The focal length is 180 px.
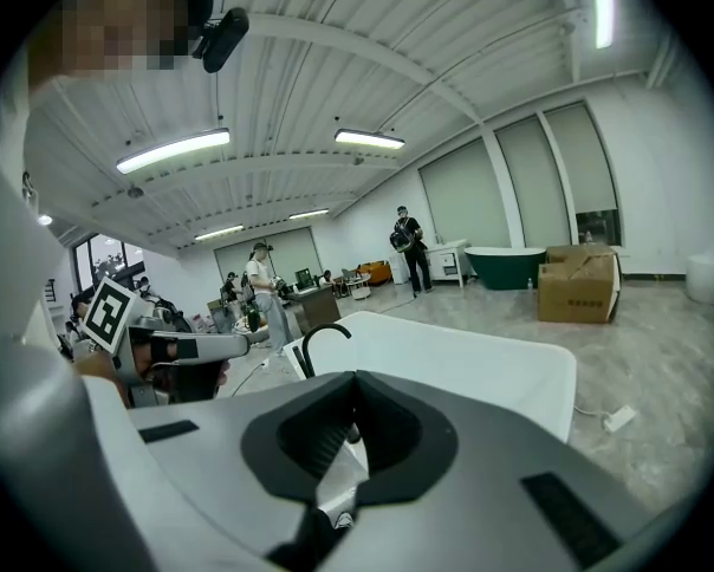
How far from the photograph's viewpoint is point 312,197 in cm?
449.8

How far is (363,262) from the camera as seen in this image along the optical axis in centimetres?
628.8

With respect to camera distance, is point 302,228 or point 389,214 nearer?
point 389,214

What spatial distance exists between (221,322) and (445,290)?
5753mm

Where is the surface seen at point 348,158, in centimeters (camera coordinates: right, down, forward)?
(-15.7, -232.6, 285.7)

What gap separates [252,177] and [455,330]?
3.672 meters

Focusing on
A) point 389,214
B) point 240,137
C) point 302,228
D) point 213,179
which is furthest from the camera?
point 302,228

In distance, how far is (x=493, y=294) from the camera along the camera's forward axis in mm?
2327

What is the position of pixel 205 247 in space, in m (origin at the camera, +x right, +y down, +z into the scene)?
(-4.693, -1.186, 4.461)

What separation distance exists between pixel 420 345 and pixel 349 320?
0.665 meters

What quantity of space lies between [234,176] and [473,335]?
3695mm

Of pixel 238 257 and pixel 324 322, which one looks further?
pixel 238 257

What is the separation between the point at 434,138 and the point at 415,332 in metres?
3.693

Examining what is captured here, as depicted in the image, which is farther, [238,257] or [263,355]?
[238,257]

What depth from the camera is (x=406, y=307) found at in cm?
293.0

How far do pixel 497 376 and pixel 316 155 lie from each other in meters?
3.480

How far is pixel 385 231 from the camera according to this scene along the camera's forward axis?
4958 mm

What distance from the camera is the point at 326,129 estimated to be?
80.05 inches

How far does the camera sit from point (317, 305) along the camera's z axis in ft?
7.672

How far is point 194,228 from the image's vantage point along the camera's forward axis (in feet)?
10.337

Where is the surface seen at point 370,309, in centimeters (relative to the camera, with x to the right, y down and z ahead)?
(26.3, 44.7, 342.3)

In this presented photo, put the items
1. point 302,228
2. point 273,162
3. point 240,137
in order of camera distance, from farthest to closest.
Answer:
point 302,228, point 273,162, point 240,137

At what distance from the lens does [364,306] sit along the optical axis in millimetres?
3643
